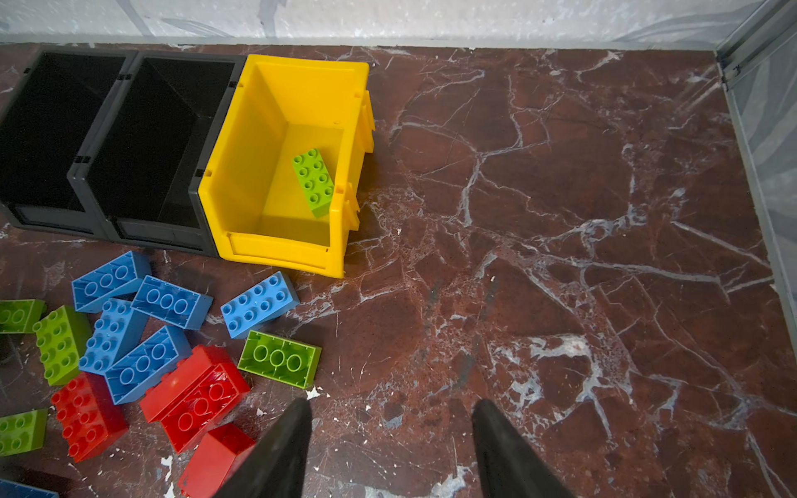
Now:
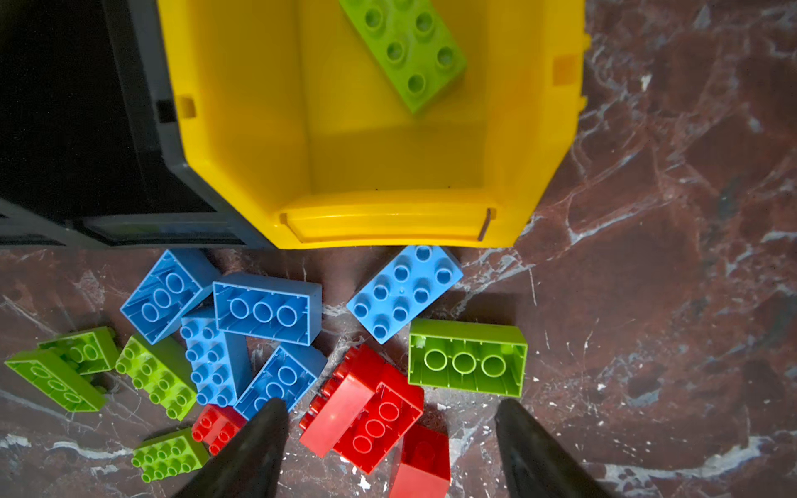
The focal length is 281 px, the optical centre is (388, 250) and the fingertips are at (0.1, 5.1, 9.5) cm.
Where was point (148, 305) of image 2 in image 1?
[93, 283]
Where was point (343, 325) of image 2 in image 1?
[216, 332]
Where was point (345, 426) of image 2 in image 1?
[179, 394]
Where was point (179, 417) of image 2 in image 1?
[51, 380]
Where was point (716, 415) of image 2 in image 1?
[436, 443]
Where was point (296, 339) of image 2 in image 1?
[178, 323]
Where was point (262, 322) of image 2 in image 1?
[163, 308]
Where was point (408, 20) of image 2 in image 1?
[317, 176]
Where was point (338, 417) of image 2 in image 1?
[177, 383]
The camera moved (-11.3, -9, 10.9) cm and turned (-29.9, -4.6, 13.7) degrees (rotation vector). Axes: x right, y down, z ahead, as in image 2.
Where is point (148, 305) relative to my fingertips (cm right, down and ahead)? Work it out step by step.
Match in image 1: (93, 283)
Lens distortion: small
With the camera's turn undone = (93, 283) rotated by (29.9, 4.6, -13.7) degrees = (131, 200)
Shift in y = 200 - 305 = -105 px
Pixels from centre = 200 - 250 = -50 px
Depth = (focal length * move down - pixels from centre * move ahead) / shift = (281 * (-9) - (-50) * 10.9) / (-105) = (-2529 - (-545)) / (-105) = -1984 / (-105) = 18.9 cm
Right of the camera ≈ -16.2 cm
Down from the camera ≈ 3.5 cm
From the fingertips = (right, down, depth) - fingertips = (-16.2, 3.5, 18.9) - (0.1, 5.1, 9.5) = (-16.3, -1.6, 9.4) cm
Would closing now pinch that exact spot? no
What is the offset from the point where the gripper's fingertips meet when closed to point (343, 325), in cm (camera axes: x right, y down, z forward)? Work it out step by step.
Match in image 1: (216, 332)
Lens distortion: small
With the camera's turn undone = (216, 332) rotated by (29.9, 4.6, -13.7) degrees = (257, 216)
Shift in y = 216 - 325 = -109 px
Pixels from centre = 216 - 250 = -34 px
Depth = (focal length * move down - pixels from centre * move ahead) / shift = (281 * (-9) - (-34) * 10.9) / (-109) = (-2529 - (-370.6)) / (-109) = -2158.4 / (-109) = 19.8 cm
Right of the camera ≈ -3.2 cm
Down from the camera ≈ 5.0 cm
From the fingertips = (right, down, depth) - fingertips = (-3.2, 5.0, 19.8) - (0.1, 5.1, 9.5) = (-3.3, -0.1, 10.3) cm
Would closing now pinch that exact spot? no
